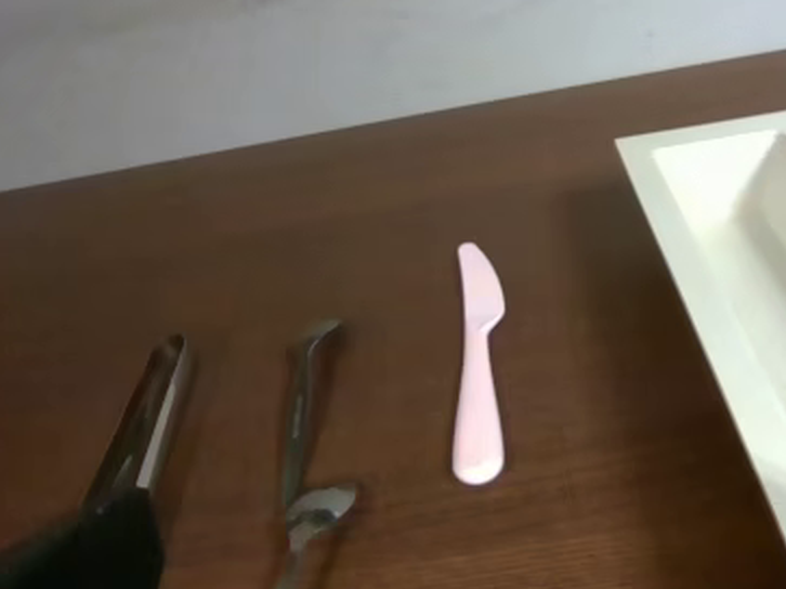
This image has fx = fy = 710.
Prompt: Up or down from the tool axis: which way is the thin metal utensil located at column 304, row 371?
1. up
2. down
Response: 2

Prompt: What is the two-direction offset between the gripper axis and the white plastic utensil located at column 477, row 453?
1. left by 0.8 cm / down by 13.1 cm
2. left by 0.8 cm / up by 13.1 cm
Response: 1

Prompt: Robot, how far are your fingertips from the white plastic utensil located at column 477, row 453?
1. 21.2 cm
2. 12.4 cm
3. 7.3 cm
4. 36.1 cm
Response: 1

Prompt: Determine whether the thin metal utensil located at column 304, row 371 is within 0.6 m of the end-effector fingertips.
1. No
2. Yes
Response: 2

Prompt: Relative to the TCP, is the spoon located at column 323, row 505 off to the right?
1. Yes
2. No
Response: 2

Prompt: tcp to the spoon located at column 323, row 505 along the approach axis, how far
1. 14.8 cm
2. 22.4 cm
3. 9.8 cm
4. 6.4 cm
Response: 1

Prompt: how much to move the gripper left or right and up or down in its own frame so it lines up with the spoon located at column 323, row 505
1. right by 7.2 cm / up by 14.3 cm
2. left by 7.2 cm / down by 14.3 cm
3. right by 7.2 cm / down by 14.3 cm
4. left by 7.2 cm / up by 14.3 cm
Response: 2

